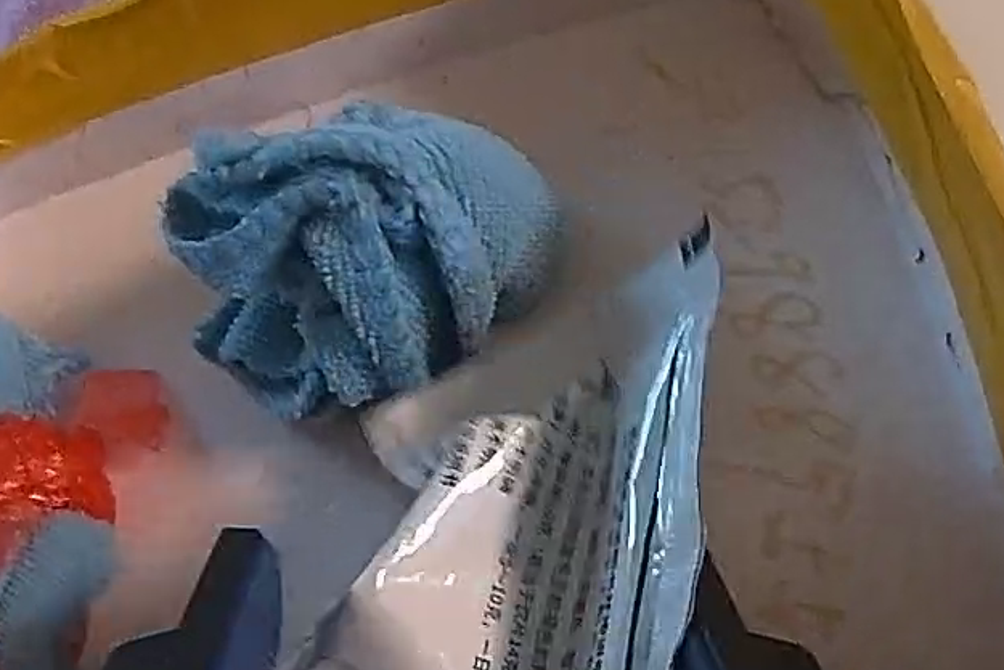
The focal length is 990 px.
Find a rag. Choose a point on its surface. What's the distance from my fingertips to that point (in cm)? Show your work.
Where the fingertips would meet: at (458, 569), depth ≈ 12.9 cm
Rag: at (367, 249), depth ≈ 14.5 cm
Ahead = object depth − fingertip depth = 14.5 − 12.9 = 1.6 cm
Right of the fingertips ≈ -1.3 cm
Down from the fingertips ≈ -4.4 cm
Straight-line distance = √(ahead² + right² + down²) = √(1.6² + (-1.3)² + (-4.4)²) = 4.9 cm
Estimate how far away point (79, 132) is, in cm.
22.0
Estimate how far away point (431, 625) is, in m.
0.103
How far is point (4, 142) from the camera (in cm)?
22.0
